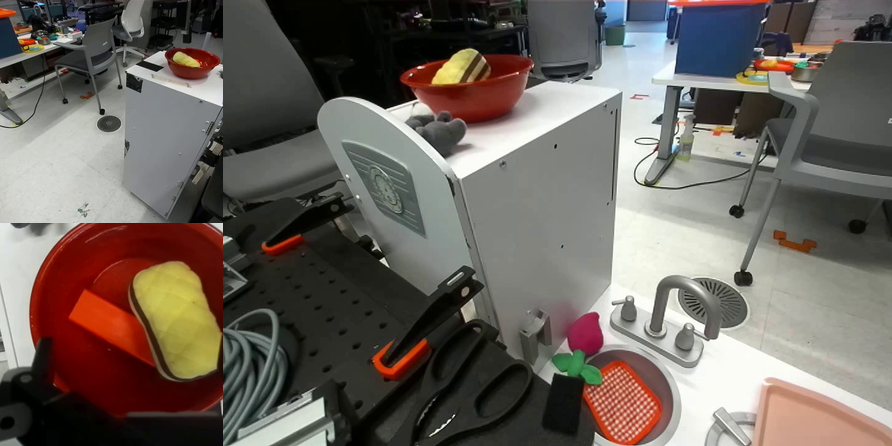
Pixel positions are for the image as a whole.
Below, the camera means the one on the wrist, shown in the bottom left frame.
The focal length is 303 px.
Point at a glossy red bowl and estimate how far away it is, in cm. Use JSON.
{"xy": [75, 278], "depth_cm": 25.5}
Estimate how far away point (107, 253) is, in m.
0.25
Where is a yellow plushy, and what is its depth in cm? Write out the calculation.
Position in the image: (177, 319)
Opposite edges: (154, 265), (199, 378)
Size in the image = √((199 - 154)² + (378 - 265)²) = 122 px
Actual size ≈ 8.5 cm
Distance from the camera = focal length × actual size / size in the image = 303 × 8.5 / 122 = 21.1 cm
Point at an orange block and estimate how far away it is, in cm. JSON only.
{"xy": [104, 321], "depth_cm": 25.0}
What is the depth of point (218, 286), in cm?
21.8
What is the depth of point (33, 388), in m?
0.11
